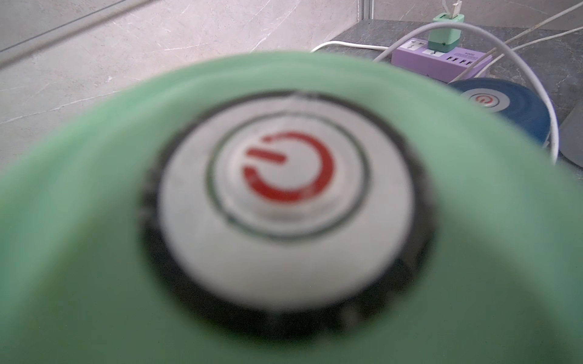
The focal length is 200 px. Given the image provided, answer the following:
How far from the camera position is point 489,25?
0.46m

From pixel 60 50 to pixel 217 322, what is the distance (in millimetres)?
513

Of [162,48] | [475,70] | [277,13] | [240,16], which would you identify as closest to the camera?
[475,70]

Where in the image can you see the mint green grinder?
[94,220]

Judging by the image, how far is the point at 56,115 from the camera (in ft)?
1.21

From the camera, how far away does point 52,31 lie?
1.075ft

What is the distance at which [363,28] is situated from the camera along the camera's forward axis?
59.2 cm

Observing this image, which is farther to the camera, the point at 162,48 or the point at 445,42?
the point at 162,48

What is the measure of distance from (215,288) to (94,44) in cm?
50.7

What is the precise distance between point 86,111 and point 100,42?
0.406 ft

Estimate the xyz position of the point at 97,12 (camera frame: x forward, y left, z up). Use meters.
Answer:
(0.348, 0.332, 0.259)

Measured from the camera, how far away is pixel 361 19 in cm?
65.6

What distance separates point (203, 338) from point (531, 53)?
1.879 ft

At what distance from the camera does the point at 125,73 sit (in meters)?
0.40

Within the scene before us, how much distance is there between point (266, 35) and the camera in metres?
0.54

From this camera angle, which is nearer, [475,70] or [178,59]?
[475,70]

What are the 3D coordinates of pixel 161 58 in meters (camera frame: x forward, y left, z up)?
(0.425, 0.270, 0.226)

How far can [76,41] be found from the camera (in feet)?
1.14
